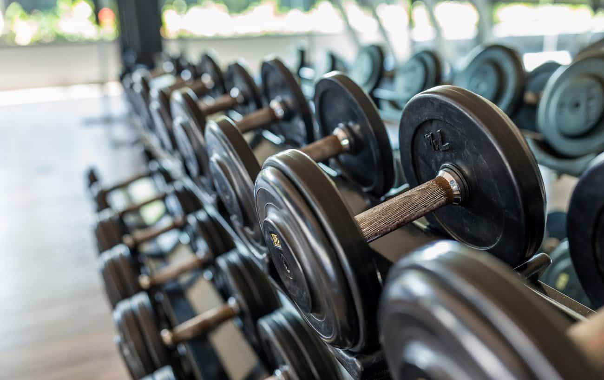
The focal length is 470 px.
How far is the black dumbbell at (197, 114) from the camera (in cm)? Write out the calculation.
Edge pixels: (175, 141), (260, 99)
Physical size ~ 26.6 cm
Apparent size = sqrt((260 - 175)**2 + (141 - 99)**2) = 95 px
Distance = focal length * physical size / apparent size = 470 * 26.6 / 95 = 131.6 cm
